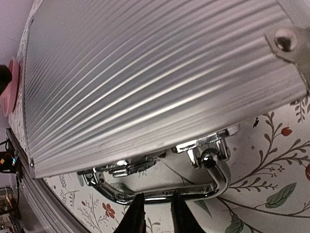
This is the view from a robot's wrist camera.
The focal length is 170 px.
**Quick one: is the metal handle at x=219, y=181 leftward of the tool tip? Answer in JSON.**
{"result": false}

